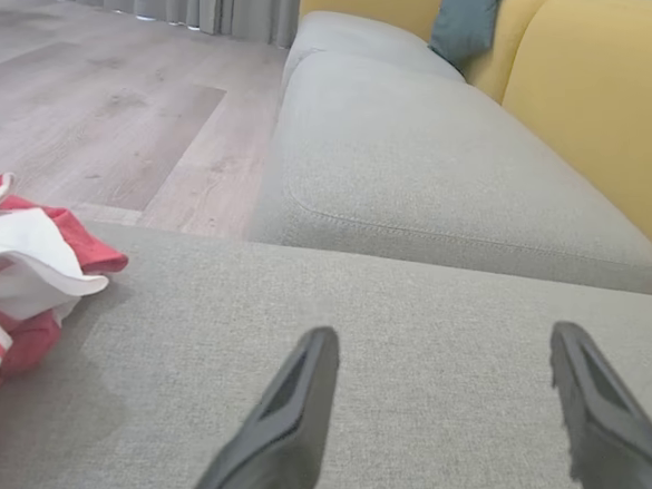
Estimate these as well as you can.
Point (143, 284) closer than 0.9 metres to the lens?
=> yes
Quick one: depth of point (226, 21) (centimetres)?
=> Point (226, 21) sits about 363.5 centimetres away.
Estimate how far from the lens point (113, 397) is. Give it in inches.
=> The camera is 11.3 inches from point (113, 397).
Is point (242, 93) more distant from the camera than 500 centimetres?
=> no
